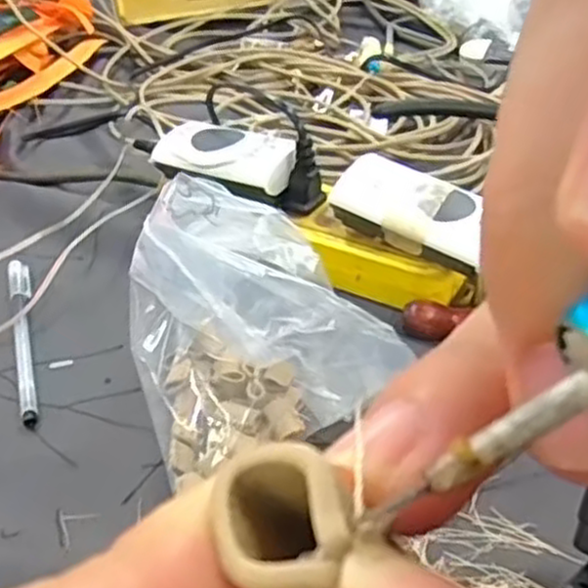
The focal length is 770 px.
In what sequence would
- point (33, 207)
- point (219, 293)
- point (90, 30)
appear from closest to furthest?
point (219, 293) → point (33, 207) → point (90, 30)

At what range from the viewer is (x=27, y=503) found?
34.0 cm

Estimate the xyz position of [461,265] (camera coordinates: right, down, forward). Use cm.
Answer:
(8.7, -1.5, 40.6)

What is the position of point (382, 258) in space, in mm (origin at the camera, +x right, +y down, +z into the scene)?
(49, -20, 427)

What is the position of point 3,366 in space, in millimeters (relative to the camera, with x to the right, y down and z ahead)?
(-157, 39, 411)

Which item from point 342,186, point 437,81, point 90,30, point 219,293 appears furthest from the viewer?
point 90,30

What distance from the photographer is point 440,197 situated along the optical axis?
0.42 meters

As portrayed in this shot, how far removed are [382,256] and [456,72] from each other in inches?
12.79

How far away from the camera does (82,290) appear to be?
0.47 metres

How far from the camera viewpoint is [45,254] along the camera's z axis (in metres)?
0.50

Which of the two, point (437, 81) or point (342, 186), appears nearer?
point (342, 186)

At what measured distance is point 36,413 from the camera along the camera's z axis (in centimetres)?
38.0

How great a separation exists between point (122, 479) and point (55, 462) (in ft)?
0.12

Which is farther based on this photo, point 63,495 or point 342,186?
point 342,186

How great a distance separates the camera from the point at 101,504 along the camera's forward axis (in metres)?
0.34

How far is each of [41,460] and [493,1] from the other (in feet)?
1.98

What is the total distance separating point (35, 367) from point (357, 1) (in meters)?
0.57

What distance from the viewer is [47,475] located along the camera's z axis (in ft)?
1.16

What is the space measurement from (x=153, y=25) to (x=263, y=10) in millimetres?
116

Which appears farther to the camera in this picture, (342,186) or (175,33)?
(175,33)

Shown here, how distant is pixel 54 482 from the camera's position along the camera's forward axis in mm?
351

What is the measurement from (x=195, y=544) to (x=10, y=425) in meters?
0.35

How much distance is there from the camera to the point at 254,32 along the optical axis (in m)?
0.75
